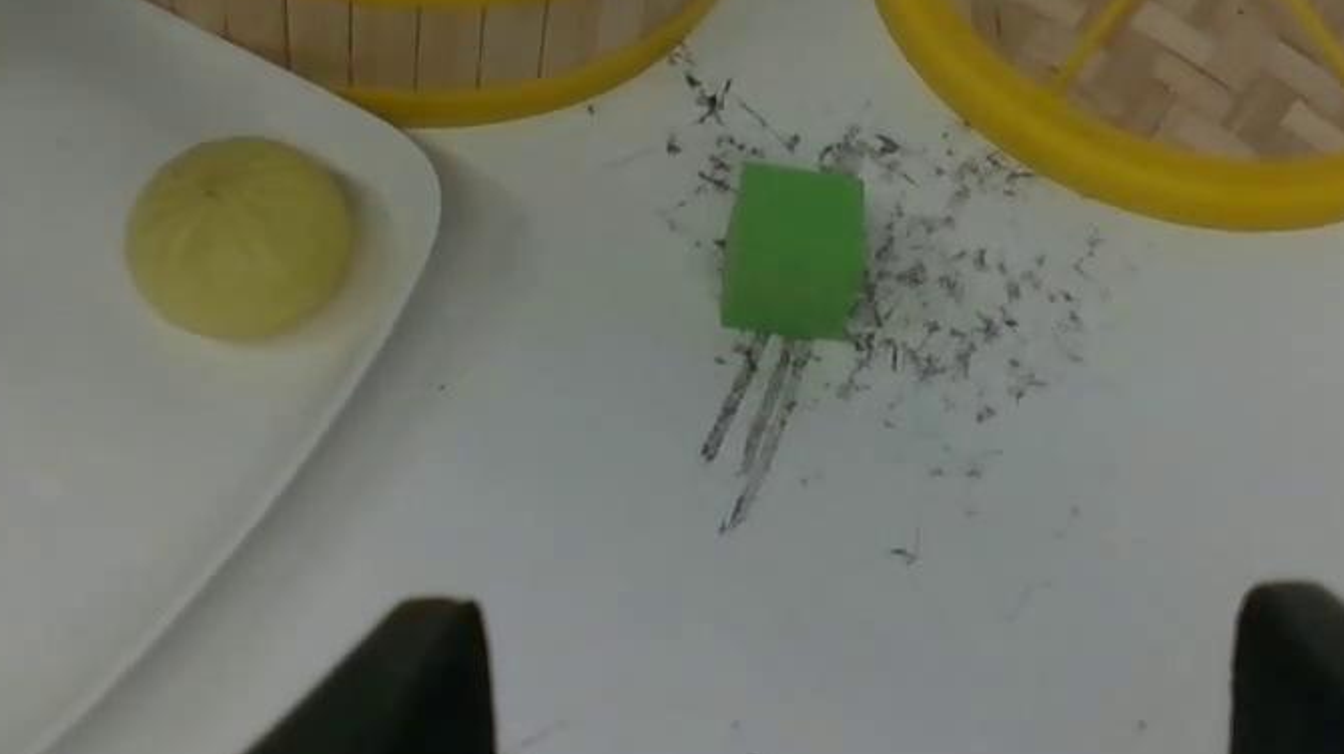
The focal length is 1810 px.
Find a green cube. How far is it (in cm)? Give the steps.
Position in the image: (795, 245)
Edge pixels: (784, 335), (807, 170)
Size in the image = √((807 - 784)² + (335 - 170)²) = 167 px
Real size ≈ 4.7 cm
Depth = focal length × real size / size in the image = 1810 × 4.7 / 167 = 50.9 cm
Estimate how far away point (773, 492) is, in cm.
48.7
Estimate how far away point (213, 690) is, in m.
0.428
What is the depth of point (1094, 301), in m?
0.546
